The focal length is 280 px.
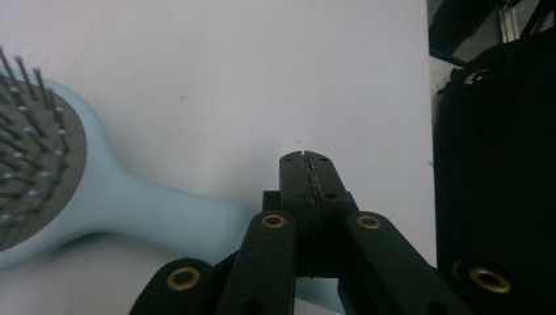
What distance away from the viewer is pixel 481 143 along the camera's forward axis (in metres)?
0.18

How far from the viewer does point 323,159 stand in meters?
0.10

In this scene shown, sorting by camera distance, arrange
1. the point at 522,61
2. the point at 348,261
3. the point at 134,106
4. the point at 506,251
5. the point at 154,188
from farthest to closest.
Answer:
the point at 522,61 → the point at 506,251 → the point at 134,106 → the point at 154,188 → the point at 348,261

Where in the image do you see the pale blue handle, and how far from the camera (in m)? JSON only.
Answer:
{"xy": [190, 227], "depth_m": 0.099}

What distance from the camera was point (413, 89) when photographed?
16.0cm

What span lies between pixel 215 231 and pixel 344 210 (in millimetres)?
47

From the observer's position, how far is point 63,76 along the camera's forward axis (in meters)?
0.13

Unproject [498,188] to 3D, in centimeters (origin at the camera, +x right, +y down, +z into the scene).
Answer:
(13.2, 1.9, 16.7)

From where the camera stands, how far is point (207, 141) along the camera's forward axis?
0.13 metres

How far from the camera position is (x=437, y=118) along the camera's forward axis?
0.22 meters

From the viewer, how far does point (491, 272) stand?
2.20 inches

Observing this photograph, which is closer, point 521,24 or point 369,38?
point 369,38

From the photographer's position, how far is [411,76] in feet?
0.54

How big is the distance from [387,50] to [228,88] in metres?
0.10

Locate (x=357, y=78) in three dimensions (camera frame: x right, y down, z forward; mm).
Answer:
(44, -43, 156)

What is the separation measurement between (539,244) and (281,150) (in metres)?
0.14

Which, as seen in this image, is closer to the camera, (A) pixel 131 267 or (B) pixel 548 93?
(A) pixel 131 267

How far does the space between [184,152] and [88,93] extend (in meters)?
0.05
